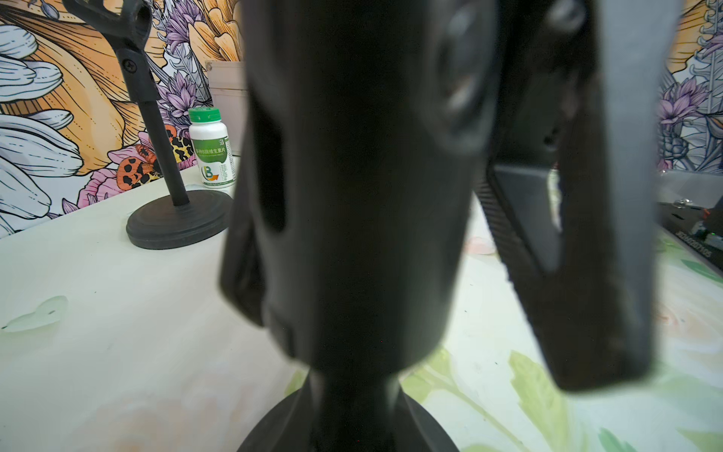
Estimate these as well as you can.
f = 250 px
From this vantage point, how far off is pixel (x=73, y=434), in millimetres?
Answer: 134 mm
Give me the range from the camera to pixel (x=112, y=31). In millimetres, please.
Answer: 220 mm
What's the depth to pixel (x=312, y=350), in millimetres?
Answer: 51 mm
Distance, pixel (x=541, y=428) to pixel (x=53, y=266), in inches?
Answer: 16.4 in
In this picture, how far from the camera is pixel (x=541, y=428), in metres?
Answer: 0.137 m
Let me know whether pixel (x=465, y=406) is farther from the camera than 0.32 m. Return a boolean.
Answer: false
